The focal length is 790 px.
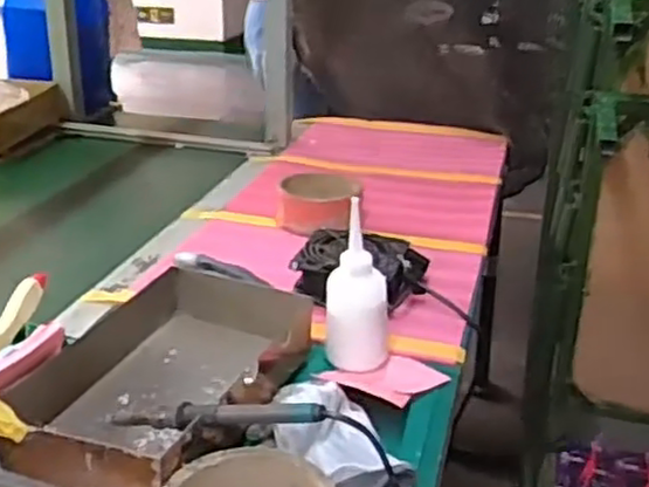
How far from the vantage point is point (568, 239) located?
3.515ft

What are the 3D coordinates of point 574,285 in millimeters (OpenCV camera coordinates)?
(344, 56, 1091)

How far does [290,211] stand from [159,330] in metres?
0.330

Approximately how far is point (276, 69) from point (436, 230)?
1.485 feet

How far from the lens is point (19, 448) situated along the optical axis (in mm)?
612

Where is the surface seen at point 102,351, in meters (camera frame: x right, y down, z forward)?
(-0.205, 0.099, 0.736)

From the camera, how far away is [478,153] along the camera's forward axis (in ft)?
4.468

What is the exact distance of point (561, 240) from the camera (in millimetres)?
1081

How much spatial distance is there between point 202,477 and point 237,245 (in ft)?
1.530

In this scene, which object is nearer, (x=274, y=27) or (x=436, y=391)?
(x=436, y=391)

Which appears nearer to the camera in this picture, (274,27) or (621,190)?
(621,190)

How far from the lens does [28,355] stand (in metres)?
0.653

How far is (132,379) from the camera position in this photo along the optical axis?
74.4 cm

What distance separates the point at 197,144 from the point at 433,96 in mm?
580

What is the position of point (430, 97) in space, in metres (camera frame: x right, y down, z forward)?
(0.234, -0.321, 1.726)

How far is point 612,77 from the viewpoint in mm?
923

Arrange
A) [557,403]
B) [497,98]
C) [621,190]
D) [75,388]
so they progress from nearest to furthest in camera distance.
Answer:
[75,388], [621,190], [557,403], [497,98]

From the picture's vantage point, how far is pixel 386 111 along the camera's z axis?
72.27 inches

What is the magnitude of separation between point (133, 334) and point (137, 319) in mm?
15

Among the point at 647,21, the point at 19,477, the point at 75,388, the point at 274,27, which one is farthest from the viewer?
the point at 274,27

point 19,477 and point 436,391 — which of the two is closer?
point 19,477

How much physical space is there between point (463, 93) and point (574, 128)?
66.9 cm

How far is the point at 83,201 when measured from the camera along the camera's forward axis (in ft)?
4.258
